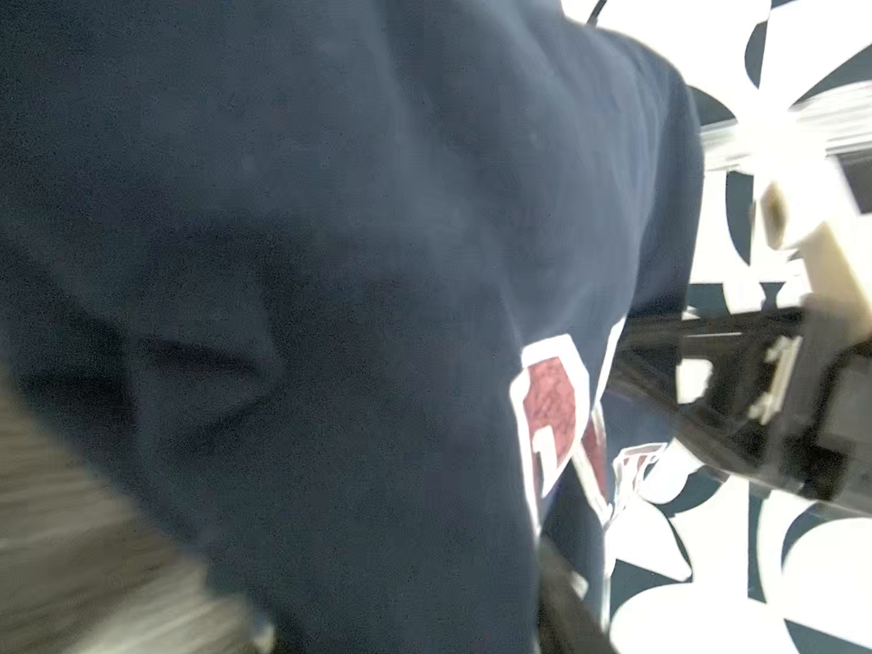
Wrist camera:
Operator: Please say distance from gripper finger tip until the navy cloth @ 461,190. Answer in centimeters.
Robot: 8 centimeters
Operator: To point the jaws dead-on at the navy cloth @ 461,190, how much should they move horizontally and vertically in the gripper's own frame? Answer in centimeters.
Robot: right 1 centimeter; up 8 centimeters
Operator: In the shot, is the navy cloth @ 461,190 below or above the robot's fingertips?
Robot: above
